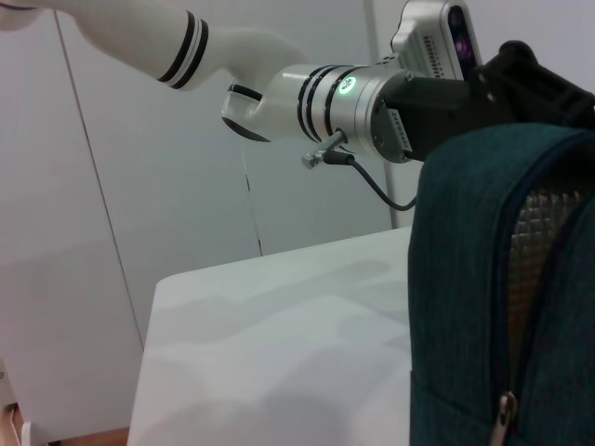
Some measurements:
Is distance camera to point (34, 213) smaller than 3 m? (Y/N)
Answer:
Y.
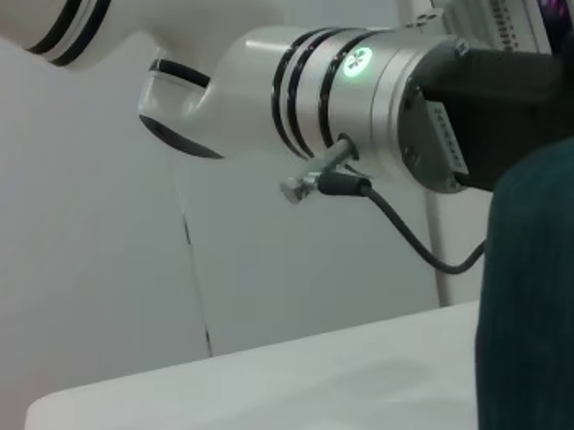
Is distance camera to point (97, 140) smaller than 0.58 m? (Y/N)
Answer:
N.
